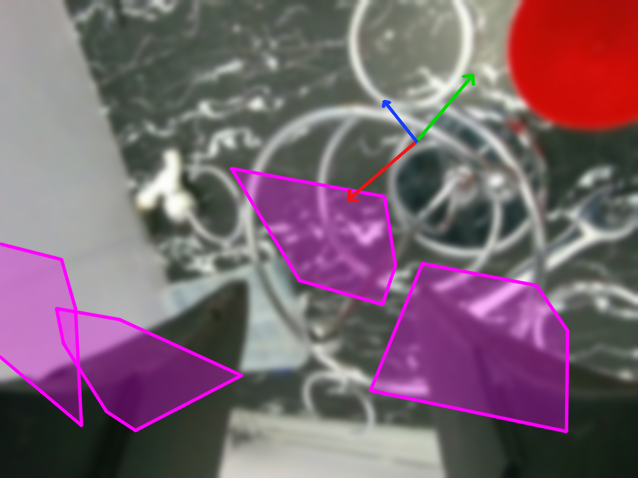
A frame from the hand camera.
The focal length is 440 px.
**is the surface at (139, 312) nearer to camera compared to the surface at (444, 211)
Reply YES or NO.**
NO.

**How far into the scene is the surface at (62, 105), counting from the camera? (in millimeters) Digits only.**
573

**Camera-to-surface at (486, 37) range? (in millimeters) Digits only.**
361

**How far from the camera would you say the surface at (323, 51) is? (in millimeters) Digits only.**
435

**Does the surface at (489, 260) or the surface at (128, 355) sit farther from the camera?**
surface at (489, 260)

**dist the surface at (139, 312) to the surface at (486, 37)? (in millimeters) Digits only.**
550

